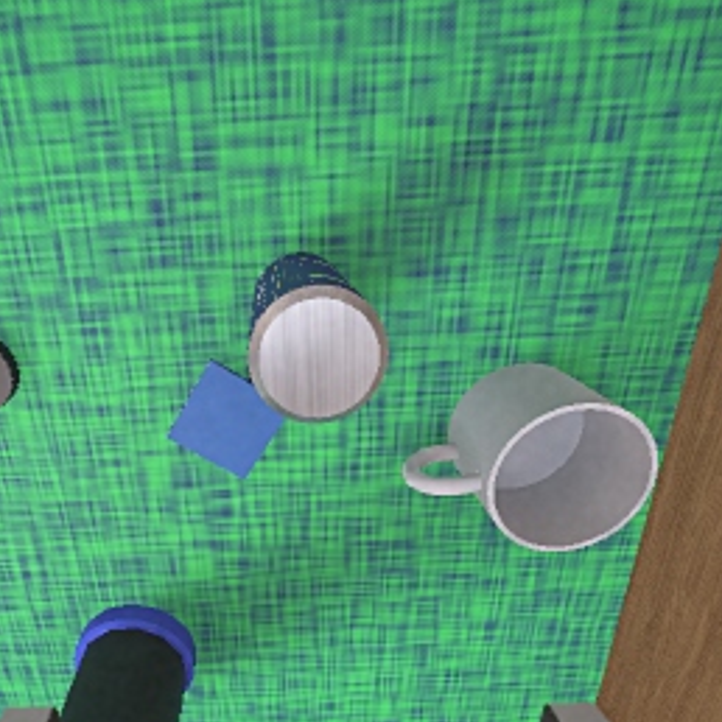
How much distance separates the camera from the mug seen at column 549, row 465?
1. 40.3 centimetres
2. 63.8 centimetres
Answer: 1. 40.3 centimetres
Need the camera-distance difference: the tile seen at column 225, row 421 minus the can seen at column 314, row 340.
1. 13.4 centimetres
2. 8.4 centimetres
Answer: 1. 13.4 centimetres
How much further away from here is the spot at column 132, row 558 than the spot at column 88, row 183?
1. 5.7 centimetres
2. 3.0 centimetres
Answer: 1. 5.7 centimetres
